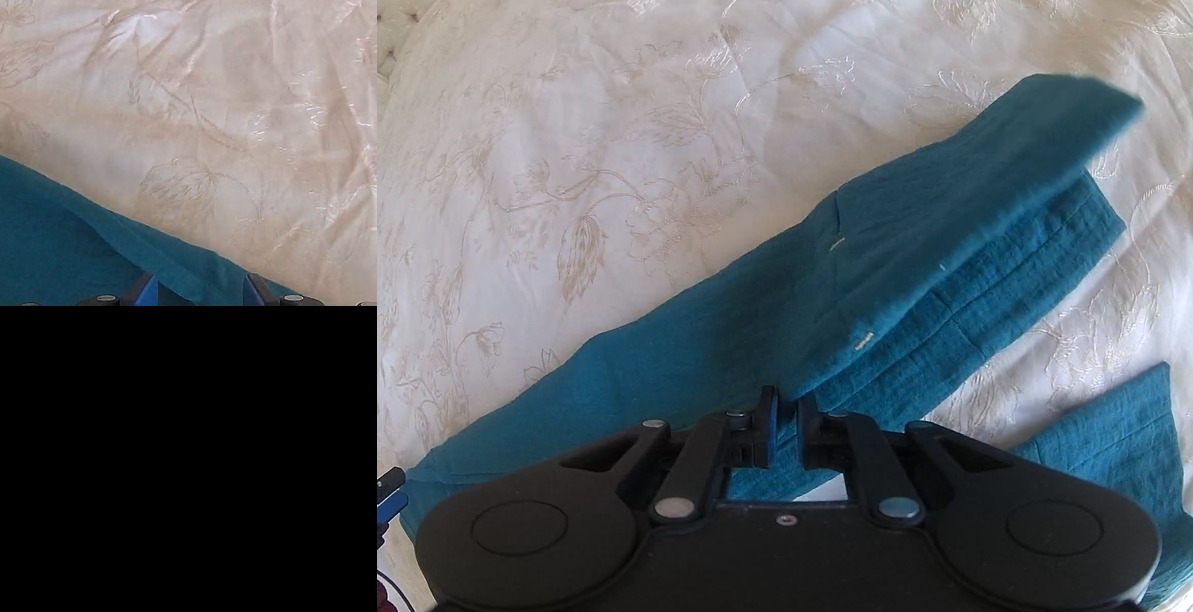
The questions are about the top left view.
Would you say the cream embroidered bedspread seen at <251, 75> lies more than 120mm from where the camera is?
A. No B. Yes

B.

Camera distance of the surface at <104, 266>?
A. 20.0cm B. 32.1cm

A.

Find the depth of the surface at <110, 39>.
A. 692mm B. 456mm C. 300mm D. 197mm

C.

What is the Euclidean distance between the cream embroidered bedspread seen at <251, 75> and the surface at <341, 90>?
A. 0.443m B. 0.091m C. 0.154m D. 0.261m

B.

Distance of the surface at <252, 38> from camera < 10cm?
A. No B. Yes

A.

